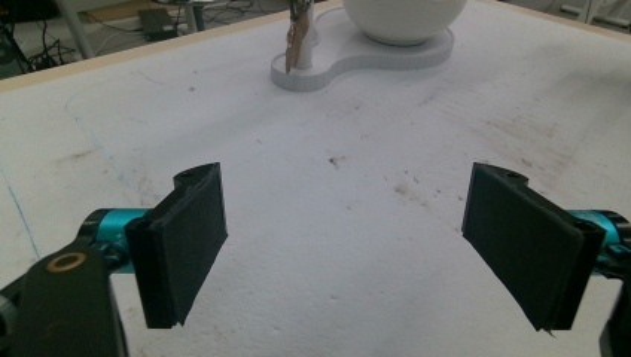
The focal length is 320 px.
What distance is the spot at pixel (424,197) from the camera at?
8.2 in

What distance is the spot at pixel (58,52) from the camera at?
60.3 in

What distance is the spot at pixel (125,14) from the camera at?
78.0 in

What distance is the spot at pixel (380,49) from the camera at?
13.5 in

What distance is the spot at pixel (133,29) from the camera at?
74.8 in

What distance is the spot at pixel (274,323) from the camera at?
5.7 in

